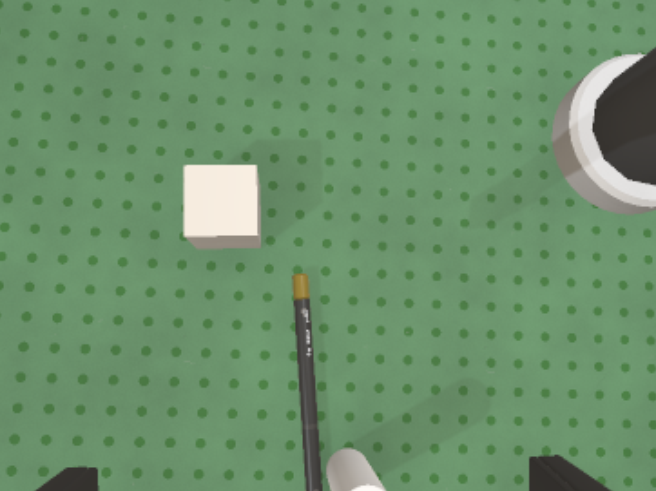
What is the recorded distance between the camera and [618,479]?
256mm

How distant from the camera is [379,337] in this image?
0.259m

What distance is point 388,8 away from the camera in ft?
0.969

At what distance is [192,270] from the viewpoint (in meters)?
0.256

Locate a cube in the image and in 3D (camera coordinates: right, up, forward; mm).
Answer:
(221, 205), at (-52, 18, 228)

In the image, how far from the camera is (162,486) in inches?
9.19

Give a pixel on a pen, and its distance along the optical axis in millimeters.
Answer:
(308, 404), 240 millimeters

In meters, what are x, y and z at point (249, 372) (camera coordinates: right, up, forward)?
(-0.043, -0.070, 0.248)

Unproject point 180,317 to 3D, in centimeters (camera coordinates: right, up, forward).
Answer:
(-8.0, -4.0, 25.0)

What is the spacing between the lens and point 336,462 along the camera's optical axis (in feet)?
0.750

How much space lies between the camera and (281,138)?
27.4cm

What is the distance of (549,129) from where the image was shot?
0.291 meters
